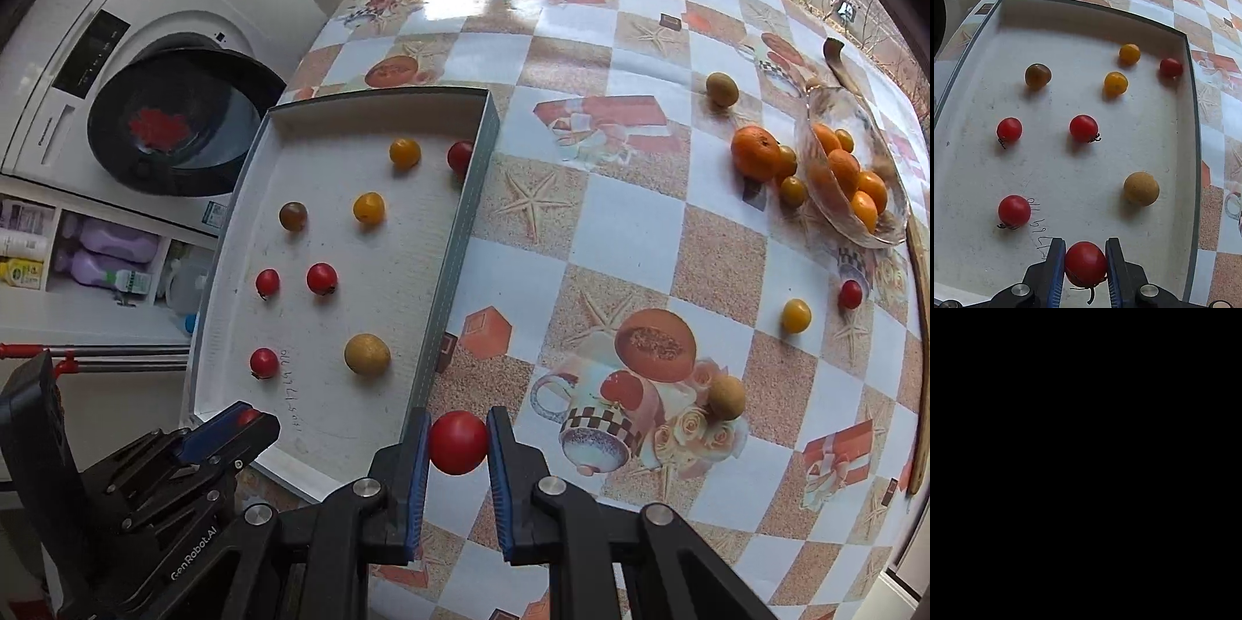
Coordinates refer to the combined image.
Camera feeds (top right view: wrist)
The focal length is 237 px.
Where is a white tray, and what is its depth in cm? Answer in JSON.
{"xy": [1044, 17], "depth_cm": 21.3}
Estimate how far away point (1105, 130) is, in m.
0.199
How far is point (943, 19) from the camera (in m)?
0.357
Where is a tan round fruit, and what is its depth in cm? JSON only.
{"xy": [1140, 188], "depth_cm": 16.9}
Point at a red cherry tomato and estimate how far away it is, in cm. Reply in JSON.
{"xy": [1086, 262], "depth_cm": 10.9}
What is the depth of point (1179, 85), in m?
0.219
